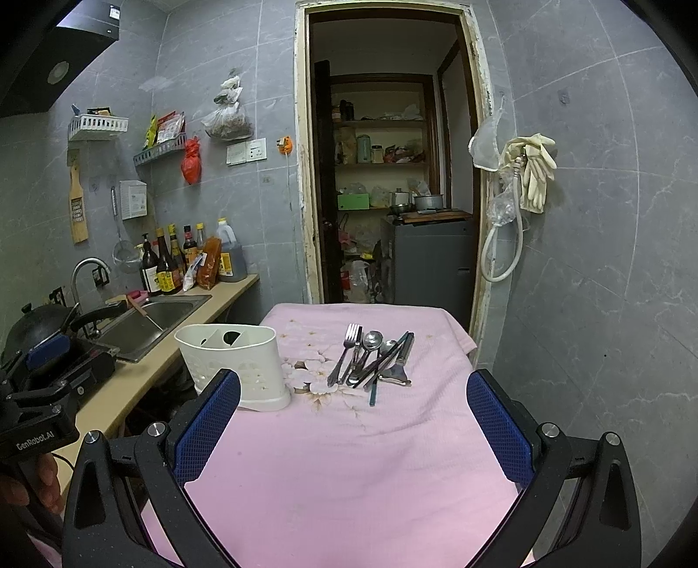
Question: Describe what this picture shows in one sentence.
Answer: A gripper with blue pads faces a table with a pink cloth, a white perforated holder and a pile of cutlery, in a kitchen with grey tiled walls and an open doorway at the back.

Question: Given 60 inches, is the spot at pixel (522, 382) nearer the camera than that? Yes or no?
Answer: yes

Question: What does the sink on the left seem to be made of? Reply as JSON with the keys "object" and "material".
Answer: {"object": "sink", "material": "stainless steel"}

Question: From where this photo was taken, how far away is the spot at pixel (366, 364)? Tell me briefly.
Answer: 20 inches from the camera.

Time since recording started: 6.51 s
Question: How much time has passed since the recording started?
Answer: 6.51 seconds have passed since the recording started.

Question: Which one is more in the foreground, the pink-clothed counter @ (349, 472) or the utensils @ (373, 340)? Answer in a sentence.
Answer: That's the pink-clothed counter.

Question: Depth estimate for the spot at pixel (415, 119), please. Tell me briefly.
Answer: Roughly 70 inches from the viewpoint.

